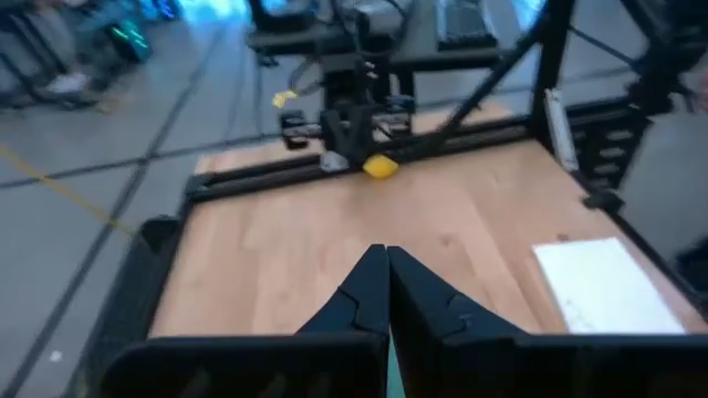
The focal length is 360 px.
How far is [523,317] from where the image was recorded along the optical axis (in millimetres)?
461

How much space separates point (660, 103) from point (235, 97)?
3234mm

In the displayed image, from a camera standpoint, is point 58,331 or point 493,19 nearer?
point 493,19

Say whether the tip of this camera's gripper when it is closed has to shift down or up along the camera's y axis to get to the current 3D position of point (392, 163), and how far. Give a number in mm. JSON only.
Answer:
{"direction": "up", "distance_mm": 99}

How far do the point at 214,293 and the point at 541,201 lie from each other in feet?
1.848

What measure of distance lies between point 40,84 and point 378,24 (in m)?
4.579

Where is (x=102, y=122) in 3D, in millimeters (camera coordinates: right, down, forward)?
(-2413, -766, 3360)

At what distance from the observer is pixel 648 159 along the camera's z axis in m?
2.002

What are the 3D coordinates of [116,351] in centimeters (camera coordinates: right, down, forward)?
(-34.4, 21.2, 50.7)

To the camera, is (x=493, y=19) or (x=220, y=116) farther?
(x=220, y=116)

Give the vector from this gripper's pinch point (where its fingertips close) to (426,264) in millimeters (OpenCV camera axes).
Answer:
(96, 76, 438)

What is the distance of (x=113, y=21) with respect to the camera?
4.110 meters

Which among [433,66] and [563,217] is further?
[433,66]

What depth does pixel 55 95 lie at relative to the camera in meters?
3.661

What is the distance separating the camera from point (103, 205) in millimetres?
2392

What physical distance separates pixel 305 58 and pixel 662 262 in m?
0.963

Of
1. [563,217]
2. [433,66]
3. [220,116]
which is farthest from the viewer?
[220,116]

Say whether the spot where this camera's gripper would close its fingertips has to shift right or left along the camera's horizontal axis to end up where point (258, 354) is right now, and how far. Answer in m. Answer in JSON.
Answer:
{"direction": "left", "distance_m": 0.020}

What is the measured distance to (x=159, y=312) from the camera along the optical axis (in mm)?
556

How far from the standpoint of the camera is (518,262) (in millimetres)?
526

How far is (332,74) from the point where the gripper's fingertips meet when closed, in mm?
424

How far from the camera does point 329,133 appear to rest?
481mm

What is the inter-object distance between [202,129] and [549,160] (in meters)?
2.846

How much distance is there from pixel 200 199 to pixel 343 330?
76.2cm

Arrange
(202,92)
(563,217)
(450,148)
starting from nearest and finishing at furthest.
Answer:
(563,217) < (450,148) < (202,92)

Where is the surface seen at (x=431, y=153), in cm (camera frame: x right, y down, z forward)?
(15.6, -10.3, 74.5)

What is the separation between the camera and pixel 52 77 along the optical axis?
3874mm
